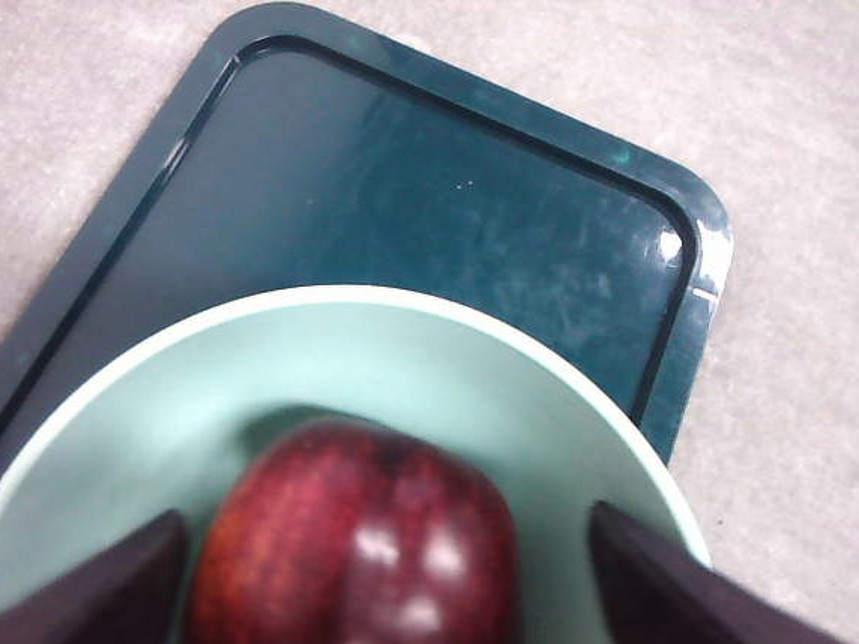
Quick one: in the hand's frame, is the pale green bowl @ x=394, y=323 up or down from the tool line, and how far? Up by 0.033 metres.
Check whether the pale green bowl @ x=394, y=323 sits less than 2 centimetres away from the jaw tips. No.
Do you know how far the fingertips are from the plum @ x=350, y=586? About 0.020 metres.
